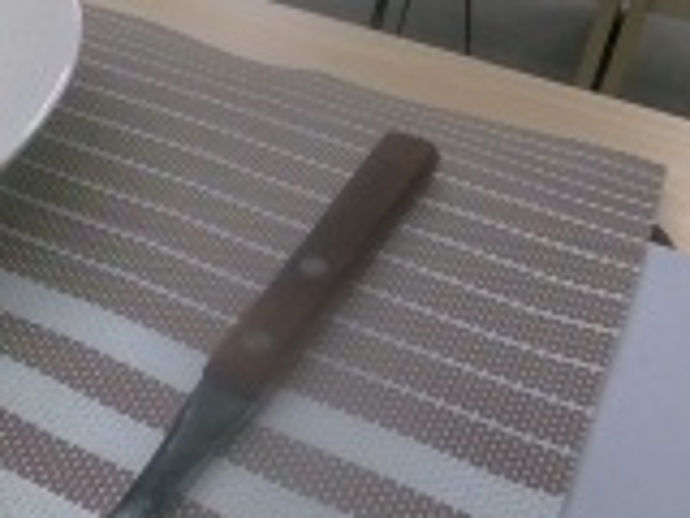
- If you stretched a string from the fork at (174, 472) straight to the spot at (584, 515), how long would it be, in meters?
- about 0.077 m
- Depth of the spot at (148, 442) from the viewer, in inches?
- about 7.0 in
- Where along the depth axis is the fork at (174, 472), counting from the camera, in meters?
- about 0.173 m
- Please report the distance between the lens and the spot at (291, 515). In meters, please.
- about 0.169 m
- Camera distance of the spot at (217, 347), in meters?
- about 0.188 m
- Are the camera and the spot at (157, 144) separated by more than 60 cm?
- no
